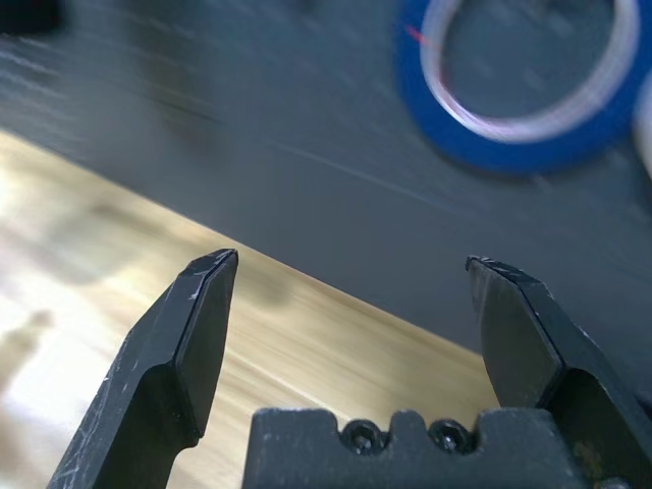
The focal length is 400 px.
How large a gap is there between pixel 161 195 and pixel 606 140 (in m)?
0.372

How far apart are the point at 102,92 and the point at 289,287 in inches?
9.48

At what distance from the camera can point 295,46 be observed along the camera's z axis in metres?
0.237

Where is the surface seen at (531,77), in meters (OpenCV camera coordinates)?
(0.098, -0.077, 0.183)

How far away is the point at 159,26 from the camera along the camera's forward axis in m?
0.279

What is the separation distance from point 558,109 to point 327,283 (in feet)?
0.763

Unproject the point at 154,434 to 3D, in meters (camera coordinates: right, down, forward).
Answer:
(-0.031, 0.036, 0.076)

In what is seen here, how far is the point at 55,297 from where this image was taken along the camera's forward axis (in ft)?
1.119

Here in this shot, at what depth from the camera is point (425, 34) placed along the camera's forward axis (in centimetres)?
19.1

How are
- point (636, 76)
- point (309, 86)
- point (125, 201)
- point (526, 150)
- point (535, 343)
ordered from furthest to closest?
point (125, 201) > point (309, 86) > point (526, 150) > point (636, 76) > point (535, 343)

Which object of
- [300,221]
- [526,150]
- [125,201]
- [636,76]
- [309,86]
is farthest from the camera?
[125,201]

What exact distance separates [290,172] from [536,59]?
0.572 ft

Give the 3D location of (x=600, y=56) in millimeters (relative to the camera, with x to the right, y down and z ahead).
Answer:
(117, -78, 165)

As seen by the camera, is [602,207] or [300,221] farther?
[300,221]

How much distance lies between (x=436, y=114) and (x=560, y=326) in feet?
0.498

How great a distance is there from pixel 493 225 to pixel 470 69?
0.098 m

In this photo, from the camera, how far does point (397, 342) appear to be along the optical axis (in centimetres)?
33.0

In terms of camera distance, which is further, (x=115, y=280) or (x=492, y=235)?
(x=115, y=280)

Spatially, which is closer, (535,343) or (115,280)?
(535,343)

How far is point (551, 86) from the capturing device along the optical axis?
18.1 centimetres

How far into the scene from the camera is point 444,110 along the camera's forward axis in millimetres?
207

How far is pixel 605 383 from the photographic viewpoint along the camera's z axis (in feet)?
0.236

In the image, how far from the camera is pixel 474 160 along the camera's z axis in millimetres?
220
